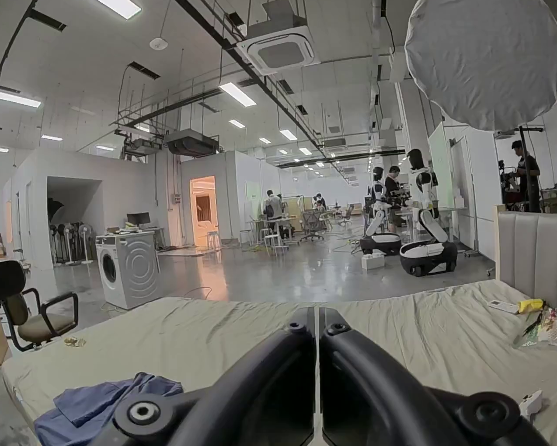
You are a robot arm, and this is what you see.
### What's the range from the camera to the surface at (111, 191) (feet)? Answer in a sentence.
The surface at (111, 191) has a depth from the camera of 20.6 feet.

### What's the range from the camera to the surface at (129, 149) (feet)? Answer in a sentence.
The surface at (129, 149) has a depth from the camera of 22.2 feet.

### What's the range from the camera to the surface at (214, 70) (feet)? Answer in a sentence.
The surface at (214, 70) has a depth from the camera of 19.5 feet.

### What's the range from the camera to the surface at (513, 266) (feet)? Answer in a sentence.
The surface at (513, 266) has a depth from the camera of 2.4 feet.

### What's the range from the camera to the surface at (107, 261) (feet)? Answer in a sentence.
The surface at (107, 261) has a depth from the camera of 8.2 feet.

